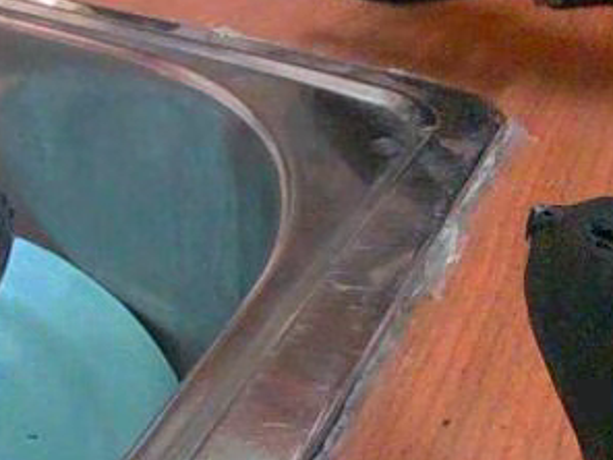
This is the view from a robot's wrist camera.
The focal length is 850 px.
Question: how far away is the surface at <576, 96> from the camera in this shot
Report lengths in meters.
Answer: 0.30m

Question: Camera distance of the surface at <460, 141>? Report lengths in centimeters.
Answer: 26cm

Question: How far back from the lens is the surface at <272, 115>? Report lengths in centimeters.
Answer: 28cm

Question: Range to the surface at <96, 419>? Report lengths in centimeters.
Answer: 33cm

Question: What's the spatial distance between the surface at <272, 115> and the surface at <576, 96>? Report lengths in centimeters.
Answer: 11cm

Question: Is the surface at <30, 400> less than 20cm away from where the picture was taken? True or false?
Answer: false

